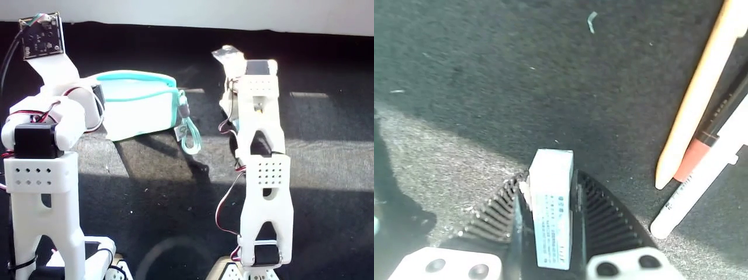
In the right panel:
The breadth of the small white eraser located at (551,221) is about 1.8 centimetres.
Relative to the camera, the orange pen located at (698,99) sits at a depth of 13.2 centimetres.
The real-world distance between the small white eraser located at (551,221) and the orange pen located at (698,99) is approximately 9.4 centimetres.
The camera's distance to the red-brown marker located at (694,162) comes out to 14.9 centimetres.
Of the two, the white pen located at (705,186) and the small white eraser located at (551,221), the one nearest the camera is the small white eraser.
